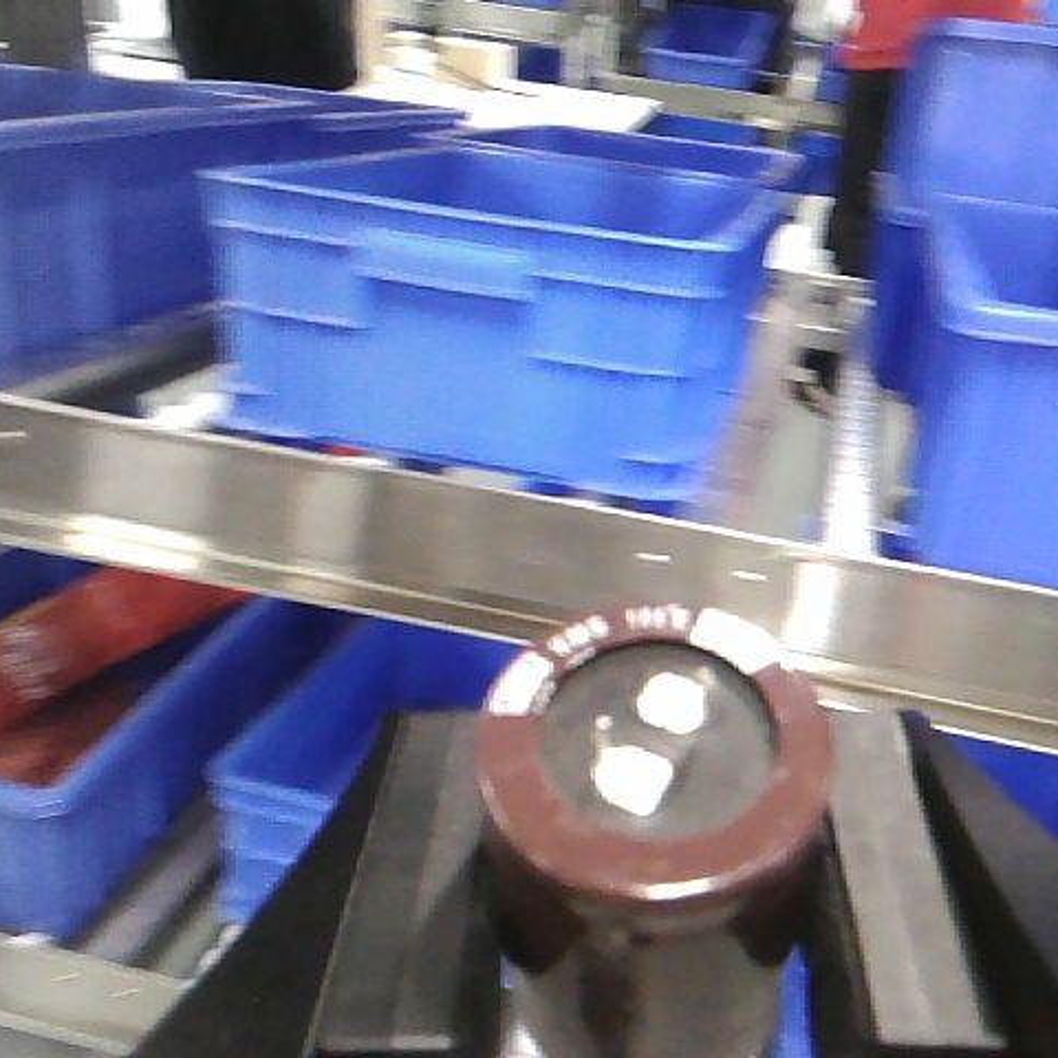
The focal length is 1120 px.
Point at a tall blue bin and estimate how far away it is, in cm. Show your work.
Position in the image: (530, 314)
Endpoints: (221, 272), (742, 346)
Size in the image = sqrt((742 - 221)^2 + (346 - 272)^2) = 526 px
Physical size ≈ 33.1 cm
Depth = focal length * physical size / size in the image = 1120 * 33.1 / 526 = 70.5 cm
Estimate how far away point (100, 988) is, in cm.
95.0
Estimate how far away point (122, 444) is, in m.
0.674
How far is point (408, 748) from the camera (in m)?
0.106
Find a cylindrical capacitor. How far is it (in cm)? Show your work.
Position in the image: (657, 748)
Endpoints: (490, 830), (818, 830)
Size in the image = 818 - 490 = 328 px
Physical size ≈ 2.7 cm
Depth = focal length * physical size / size in the image = 1120 * 2.7 / 328 = 9.2 cm
